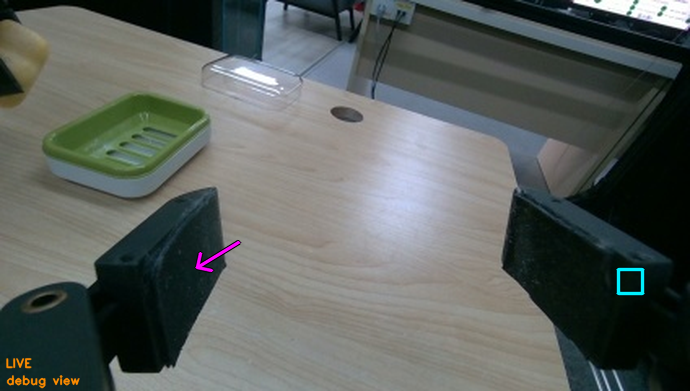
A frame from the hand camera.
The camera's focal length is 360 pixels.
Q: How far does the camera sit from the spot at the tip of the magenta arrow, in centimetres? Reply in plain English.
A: From the lens, the spot at the tip of the magenta arrow is about 8.2 cm away.
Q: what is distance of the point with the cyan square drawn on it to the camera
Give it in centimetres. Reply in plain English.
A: Judging by eye, the point with the cyan square drawn on it is 6.3 cm from the camera.
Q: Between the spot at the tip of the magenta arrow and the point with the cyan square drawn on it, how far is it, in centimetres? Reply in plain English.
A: From the point with the cyan square drawn on it to the spot at the tip of the magenta arrow it is 8.8 cm.
